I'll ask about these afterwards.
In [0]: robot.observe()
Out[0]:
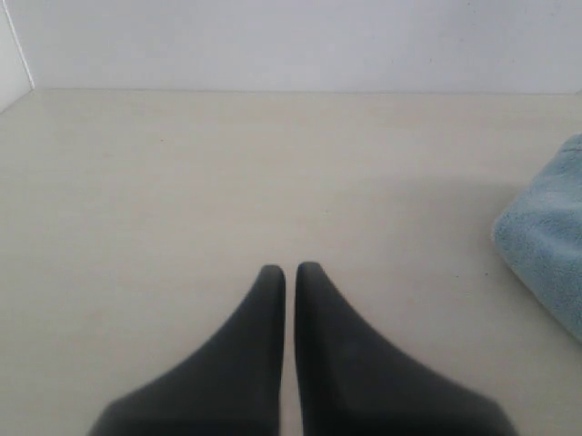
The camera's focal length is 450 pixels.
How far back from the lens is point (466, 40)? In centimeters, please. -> 61.6 cm.
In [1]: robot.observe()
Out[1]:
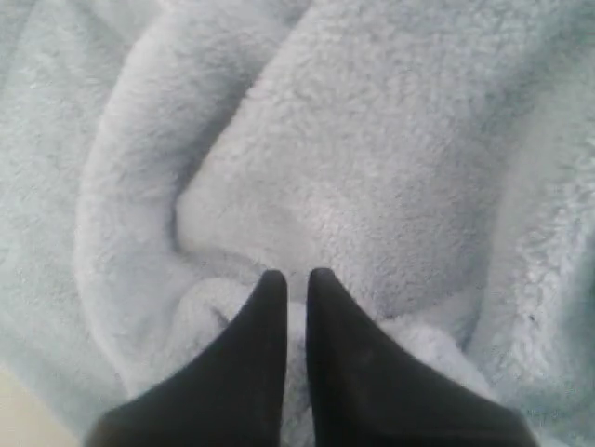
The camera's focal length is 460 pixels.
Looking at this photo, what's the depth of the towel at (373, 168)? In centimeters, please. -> 14.2 cm.
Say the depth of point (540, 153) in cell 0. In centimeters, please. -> 51.0 cm.
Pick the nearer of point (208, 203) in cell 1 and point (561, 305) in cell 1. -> Point (561, 305) in cell 1.
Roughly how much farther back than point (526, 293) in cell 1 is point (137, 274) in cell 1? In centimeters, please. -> 3.3 cm.
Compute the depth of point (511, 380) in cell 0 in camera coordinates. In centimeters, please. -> 27.5 cm.
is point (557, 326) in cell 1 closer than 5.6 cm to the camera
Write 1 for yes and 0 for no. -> 0
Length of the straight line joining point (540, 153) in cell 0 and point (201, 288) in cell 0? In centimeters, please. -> 40.5 cm.
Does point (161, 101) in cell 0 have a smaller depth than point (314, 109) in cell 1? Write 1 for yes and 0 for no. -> 0
